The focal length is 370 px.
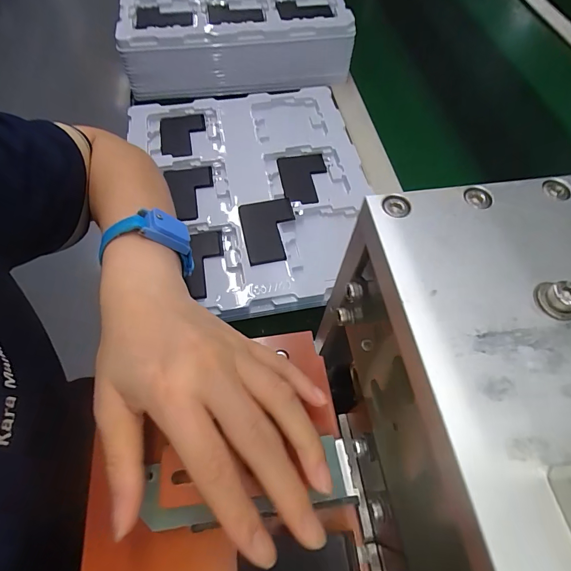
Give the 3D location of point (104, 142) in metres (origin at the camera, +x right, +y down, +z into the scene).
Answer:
(-0.168, -0.133, 0.328)

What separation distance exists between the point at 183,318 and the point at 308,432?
87 mm

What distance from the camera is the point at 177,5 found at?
1.652ft

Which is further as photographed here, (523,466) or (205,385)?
(205,385)

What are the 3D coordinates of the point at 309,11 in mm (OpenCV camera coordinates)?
(32, -375, 485)

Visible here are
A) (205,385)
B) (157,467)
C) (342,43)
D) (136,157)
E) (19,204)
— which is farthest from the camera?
(342,43)

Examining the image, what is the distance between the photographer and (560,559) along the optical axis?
3.29 inches

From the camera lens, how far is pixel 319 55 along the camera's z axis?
49.8 cm

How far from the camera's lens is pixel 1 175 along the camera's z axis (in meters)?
0.236

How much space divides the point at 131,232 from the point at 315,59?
0.411 meters

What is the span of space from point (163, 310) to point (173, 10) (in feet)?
1.711

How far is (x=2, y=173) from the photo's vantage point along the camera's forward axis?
23.7 cm

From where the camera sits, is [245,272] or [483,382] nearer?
[483,382]

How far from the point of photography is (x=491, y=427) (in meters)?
0.095

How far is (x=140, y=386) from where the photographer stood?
171mm

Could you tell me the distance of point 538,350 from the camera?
104 millimetres

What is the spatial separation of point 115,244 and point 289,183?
302 mm

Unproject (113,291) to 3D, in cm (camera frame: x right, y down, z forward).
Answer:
(-10.2, 0.3, 21.5)

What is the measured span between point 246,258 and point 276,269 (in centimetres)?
3.3

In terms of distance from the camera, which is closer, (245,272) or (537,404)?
(537,404)

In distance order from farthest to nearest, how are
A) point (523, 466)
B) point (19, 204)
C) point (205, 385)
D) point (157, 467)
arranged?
1. point (19, 204)
2. point (157, 467)
3. point (205, 385)
4. point (523, 466)

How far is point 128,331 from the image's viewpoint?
0.195 meters

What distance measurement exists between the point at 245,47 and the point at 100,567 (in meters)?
0.546
